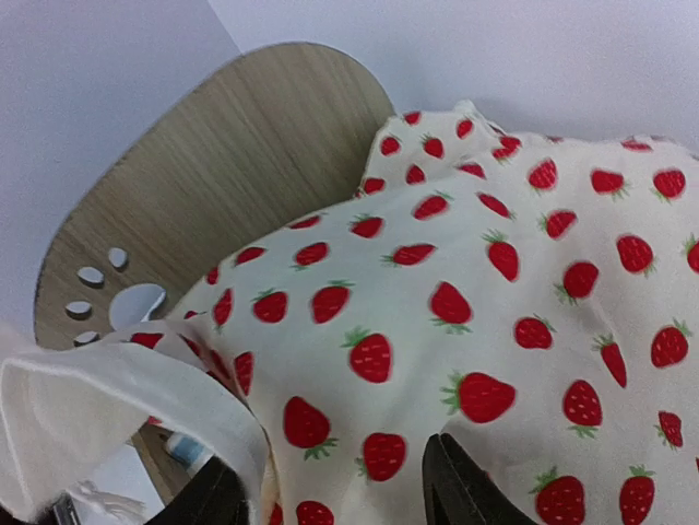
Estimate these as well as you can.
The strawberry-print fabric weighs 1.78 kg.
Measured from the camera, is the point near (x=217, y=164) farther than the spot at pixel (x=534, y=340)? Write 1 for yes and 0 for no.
1
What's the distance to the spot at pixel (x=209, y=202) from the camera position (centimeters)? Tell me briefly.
Maybe 25.0 centimetres.
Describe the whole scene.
A white cloth printed with red fruit covers most of the view, draped beside a rounded wooden panel with cutout holes. A pale wall is behind them, and a folded white edge of fabric is close to the camera at the lower left. Dark gripper fingers poke in from the bottom edge.
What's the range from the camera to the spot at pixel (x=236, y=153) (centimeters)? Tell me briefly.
Around 25.1 centimetres.
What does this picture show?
It shows a strawberry-patterned cloth spread out next to a rounded wooden board, seen from a gripper's camera.
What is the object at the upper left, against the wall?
It is a curved wooden panel with a paw-shaped cutout.
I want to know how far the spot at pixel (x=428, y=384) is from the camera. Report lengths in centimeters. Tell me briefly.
Around 11.4 centimetres.
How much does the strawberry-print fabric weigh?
The strawberry-print fabric weighs 1.78 kg.
